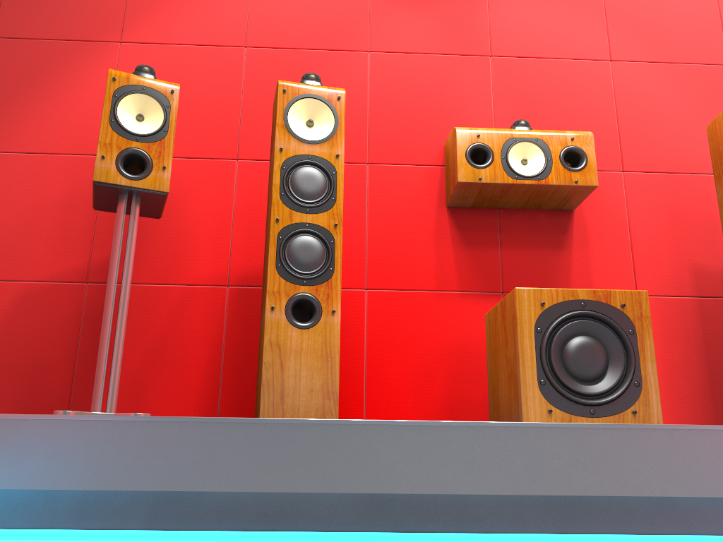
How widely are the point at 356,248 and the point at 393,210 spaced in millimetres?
206

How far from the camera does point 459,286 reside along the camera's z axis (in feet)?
7.52

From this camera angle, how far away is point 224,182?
93.1 inches

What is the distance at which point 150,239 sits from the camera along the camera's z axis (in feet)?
7.52

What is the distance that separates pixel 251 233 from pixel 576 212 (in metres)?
1.23

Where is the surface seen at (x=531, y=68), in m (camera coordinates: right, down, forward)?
(0.69, -0.83, 2.56)

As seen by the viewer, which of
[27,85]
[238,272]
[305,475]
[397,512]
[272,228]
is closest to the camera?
[305,475]

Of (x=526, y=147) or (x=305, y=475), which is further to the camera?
(x=526, y=147)

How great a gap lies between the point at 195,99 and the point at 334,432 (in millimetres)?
1610

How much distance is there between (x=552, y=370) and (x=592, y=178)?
0.87 m

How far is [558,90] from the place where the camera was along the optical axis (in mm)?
2538

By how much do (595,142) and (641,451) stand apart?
57.4 inches

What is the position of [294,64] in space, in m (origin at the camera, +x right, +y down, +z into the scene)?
(-0.27, -0.83, 2.52)

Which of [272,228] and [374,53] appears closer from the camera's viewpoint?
[272,228]

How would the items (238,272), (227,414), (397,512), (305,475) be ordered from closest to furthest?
(305,475)
(397,512)
(227,414)
(238,272)

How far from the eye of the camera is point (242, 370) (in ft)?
7.14

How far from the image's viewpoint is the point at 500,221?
93.4 inches

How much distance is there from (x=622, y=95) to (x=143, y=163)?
189cm

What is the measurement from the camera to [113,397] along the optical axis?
5.42 feet

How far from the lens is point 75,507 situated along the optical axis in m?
1.49

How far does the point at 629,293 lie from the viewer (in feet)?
5.47

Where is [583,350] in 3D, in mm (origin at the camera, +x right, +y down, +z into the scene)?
(573, 205, 1617)
